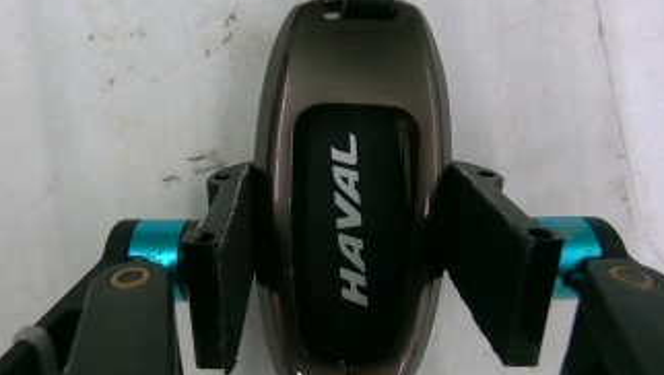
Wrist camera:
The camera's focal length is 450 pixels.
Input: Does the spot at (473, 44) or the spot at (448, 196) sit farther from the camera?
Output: The spot at (473, 44)
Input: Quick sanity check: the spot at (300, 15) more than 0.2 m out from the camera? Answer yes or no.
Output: No
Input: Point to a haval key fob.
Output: (347, 244)
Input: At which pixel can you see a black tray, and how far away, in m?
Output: Not in frame
